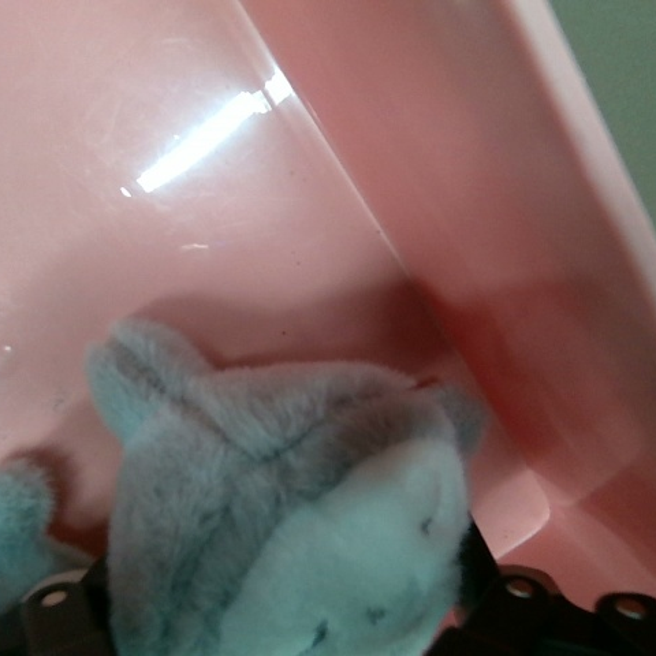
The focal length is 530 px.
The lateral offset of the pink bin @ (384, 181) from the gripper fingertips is 2.2 cm right.
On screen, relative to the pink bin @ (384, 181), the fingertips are lower.
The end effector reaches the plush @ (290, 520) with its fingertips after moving 0.0 cm left, 2.3 cm up and 4.5 cm back.
